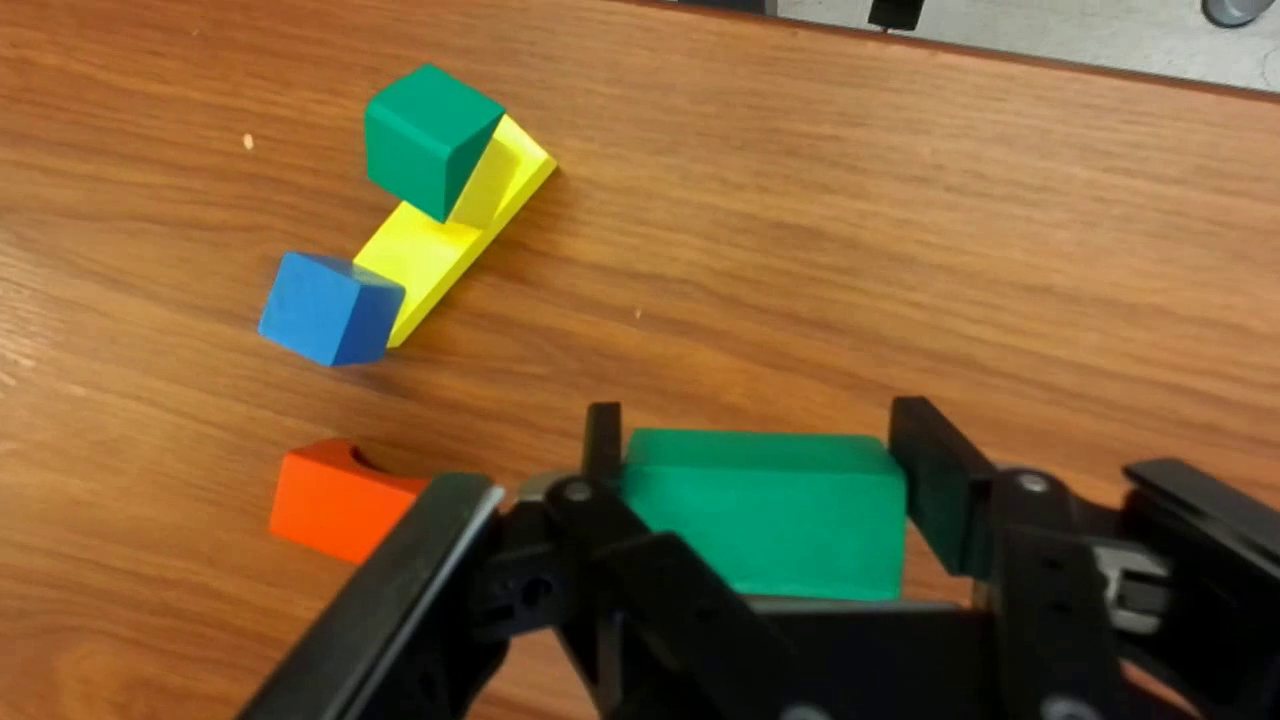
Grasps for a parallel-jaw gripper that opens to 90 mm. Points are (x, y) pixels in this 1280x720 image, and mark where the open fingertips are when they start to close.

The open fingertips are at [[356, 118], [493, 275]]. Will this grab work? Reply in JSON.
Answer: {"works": true}

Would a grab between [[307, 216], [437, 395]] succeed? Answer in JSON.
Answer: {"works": true}

